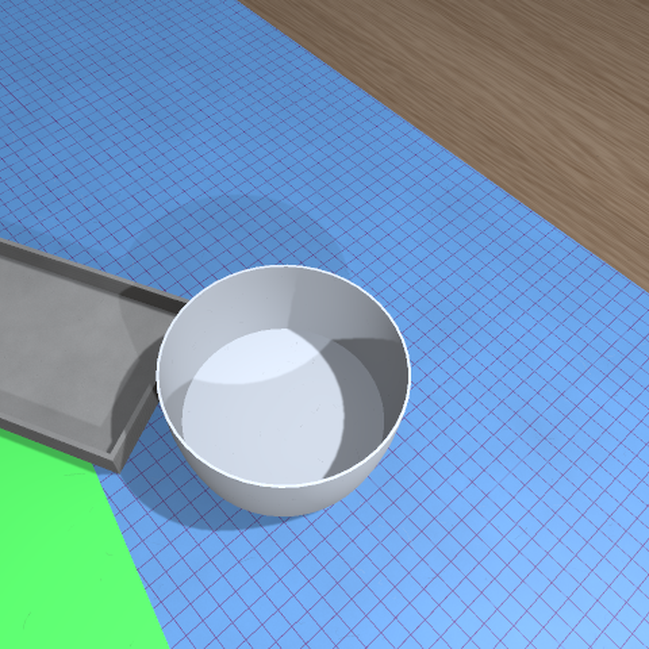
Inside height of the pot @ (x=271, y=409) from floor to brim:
5.8 cm
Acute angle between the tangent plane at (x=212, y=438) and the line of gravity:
90°
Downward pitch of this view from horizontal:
57°
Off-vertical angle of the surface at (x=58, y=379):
90°
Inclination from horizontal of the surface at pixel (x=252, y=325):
80°
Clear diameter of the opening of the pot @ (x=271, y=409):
13.0 cm
